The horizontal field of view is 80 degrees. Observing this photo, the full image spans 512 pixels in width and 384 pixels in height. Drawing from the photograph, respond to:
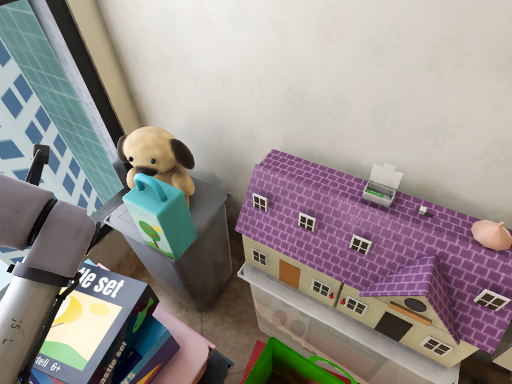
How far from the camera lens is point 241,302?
1324mm

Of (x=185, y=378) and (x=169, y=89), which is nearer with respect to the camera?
(x=185, y=378)

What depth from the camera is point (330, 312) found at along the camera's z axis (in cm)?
81.9

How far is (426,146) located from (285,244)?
376mm

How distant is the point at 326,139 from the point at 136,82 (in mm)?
673

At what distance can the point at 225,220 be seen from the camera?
1134 mm

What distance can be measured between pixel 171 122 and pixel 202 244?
43.5 cm

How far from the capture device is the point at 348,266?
686mm

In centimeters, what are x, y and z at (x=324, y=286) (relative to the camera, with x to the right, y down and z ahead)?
(16.9, 23.3, 75.8)

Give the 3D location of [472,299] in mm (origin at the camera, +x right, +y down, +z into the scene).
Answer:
(415, 206, 590)

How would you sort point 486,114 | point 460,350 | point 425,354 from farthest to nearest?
point 425,354 > point 460,350 > point 486,114

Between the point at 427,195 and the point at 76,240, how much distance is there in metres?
0.709

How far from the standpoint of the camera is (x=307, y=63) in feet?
2.171

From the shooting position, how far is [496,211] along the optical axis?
2.146 feet

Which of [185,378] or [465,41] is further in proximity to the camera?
[185,378]

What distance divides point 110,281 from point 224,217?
478mm

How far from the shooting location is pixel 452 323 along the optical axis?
23.36 inches

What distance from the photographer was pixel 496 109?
53.3 centimetres

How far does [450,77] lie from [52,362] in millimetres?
905

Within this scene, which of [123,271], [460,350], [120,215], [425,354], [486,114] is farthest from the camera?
[123,271]

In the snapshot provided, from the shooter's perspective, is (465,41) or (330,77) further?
(330,77)

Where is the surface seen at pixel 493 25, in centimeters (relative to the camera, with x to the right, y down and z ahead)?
(35.8, -25.1, 46.4)

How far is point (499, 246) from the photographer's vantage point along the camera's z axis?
1.898ft
